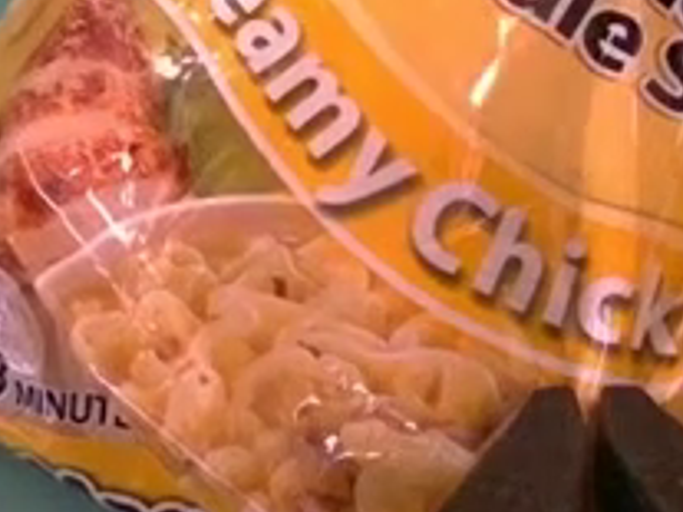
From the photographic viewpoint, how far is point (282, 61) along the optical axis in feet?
0.378

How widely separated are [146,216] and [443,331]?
0.117 ft

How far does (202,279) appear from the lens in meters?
0.114

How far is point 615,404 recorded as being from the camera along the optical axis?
0.100 metres

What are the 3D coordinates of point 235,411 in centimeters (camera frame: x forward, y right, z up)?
(10.9, -1.0, -1.6)

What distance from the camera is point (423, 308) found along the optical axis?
106 mm

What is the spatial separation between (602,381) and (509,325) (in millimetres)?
11

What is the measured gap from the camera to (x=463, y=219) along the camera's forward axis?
106 millimetres

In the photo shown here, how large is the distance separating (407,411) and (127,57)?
52 mm

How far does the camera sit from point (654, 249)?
103 mm

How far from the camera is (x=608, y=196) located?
0.104 m

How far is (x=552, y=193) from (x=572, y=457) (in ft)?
0.096

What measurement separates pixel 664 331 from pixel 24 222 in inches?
2.81

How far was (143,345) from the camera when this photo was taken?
0.378ft

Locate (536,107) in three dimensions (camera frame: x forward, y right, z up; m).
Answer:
(0.107, 0.020, 0.015)

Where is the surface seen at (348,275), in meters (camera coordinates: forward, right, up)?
(0.109, 0.001, -0.002)

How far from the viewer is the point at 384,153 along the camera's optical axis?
10.9 cm

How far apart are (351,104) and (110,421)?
0.043 metres
